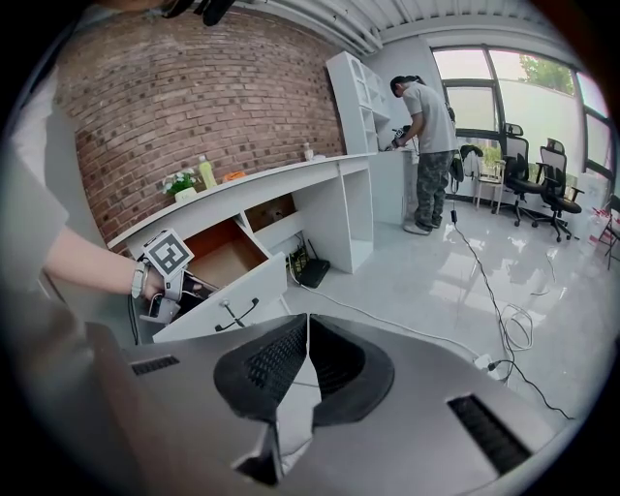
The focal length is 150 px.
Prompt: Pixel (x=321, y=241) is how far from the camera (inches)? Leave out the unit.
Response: 41.8

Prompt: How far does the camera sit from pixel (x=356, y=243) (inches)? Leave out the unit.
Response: 47.3

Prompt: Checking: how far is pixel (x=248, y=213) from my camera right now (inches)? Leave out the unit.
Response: 36.3

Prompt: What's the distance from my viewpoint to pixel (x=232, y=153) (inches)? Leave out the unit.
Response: 31.0

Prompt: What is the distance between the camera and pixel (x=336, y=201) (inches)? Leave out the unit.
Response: 31.1

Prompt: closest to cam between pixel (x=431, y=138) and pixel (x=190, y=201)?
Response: pixel (x=190, y=201)

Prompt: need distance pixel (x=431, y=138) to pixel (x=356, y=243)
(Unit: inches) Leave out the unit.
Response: 41.5

